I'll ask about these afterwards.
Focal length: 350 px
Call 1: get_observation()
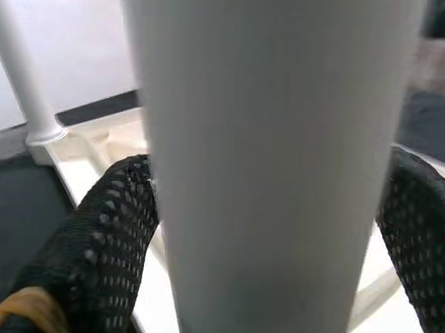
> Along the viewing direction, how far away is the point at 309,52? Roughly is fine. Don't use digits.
fifty-six millimetres
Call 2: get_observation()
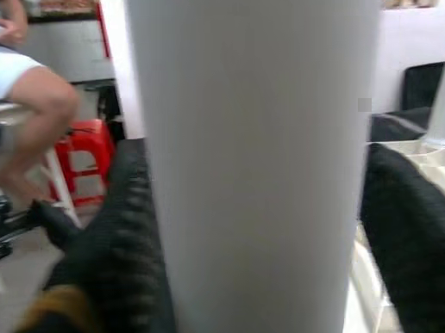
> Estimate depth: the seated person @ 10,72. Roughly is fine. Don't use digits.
nine hundred ninety-three millimetres
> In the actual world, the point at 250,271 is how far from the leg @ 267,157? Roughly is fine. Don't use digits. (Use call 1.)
twenty-one millimetres
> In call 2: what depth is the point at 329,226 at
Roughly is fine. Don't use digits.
sixty-two millimetres
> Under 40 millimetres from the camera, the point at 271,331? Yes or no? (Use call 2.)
no
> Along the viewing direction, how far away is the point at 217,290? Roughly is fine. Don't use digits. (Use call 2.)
sixty-seven millimetres
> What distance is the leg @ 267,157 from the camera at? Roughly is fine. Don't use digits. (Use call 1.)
fifty-four millimetres
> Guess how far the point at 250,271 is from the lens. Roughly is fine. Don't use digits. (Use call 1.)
sixty-two millimetres
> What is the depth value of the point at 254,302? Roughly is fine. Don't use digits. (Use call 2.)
sixty-six millimetres
